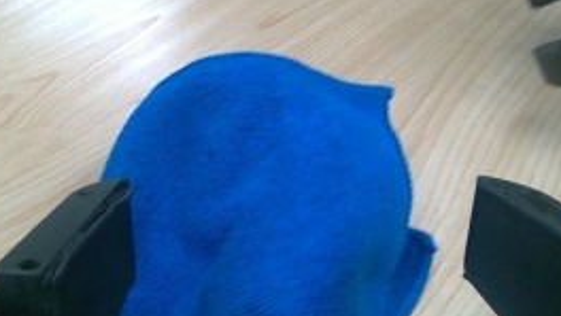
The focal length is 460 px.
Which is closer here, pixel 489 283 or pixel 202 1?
pixel 489 283

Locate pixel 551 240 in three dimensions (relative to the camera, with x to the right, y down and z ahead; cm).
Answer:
(4.3, 1.3, 7.6)

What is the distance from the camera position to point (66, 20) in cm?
27.4

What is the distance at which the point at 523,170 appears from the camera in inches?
8.69

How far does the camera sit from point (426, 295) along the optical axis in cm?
17.6

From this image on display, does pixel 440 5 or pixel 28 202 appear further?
pixel 440 5

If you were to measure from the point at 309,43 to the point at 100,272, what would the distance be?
0.713ft

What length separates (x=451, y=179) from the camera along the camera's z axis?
0.214m

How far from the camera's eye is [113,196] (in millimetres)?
89

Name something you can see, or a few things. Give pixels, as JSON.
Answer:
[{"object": "cloth", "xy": [268, 242]}]

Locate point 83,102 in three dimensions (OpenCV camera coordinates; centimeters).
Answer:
(-10.0, -2.8, 23.0)

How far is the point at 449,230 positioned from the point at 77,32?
228 mm

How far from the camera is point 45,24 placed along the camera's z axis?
0.270m

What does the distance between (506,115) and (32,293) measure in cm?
24.0

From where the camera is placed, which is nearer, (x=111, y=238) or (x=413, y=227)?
(x=111, y=238)

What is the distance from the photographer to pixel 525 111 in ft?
0.811

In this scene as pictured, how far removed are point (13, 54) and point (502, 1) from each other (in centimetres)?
30.5

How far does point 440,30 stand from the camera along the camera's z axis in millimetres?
289
